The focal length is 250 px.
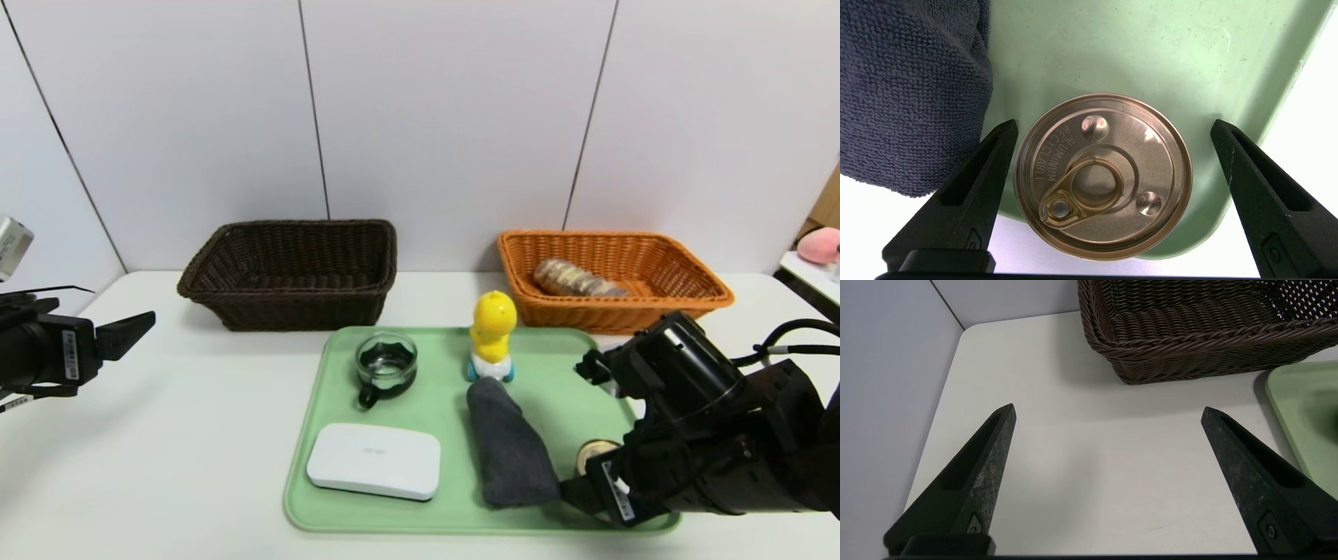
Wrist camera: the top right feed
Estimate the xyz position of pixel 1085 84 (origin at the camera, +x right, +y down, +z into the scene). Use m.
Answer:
(-0.003, -0.030, 0.127)

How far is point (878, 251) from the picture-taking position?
0.495ft

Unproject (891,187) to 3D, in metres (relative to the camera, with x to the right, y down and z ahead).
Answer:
(-0.072, 0.016, 0.090)

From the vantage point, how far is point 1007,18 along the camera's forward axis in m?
0.12

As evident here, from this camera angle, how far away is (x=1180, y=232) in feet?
0.45

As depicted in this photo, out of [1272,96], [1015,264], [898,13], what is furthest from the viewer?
[1015,264]

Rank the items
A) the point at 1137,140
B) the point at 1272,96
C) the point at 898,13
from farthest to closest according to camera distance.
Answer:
the point at 1272,96
the point at 1137,140
the point at 898,13

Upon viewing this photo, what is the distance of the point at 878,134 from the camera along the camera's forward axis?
8.1 cm

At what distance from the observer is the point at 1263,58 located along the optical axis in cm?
12.2

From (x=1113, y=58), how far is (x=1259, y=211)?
8.9cm

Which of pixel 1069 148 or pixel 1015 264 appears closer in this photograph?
pixel 1069 148

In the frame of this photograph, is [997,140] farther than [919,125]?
Yes

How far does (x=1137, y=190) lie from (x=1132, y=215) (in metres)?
0.01

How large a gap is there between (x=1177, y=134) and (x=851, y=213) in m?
0.18

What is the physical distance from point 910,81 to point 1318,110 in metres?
0.18

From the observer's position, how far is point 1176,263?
0.489 feet

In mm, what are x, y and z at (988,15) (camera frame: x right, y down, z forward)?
(-47, -59, 116)

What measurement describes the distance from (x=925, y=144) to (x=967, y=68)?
30 millimetres

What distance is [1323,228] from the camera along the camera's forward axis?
0.07 m

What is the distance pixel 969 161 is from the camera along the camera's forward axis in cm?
9.4

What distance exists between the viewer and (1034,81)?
0.419 ft

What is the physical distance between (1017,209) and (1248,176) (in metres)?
0.11
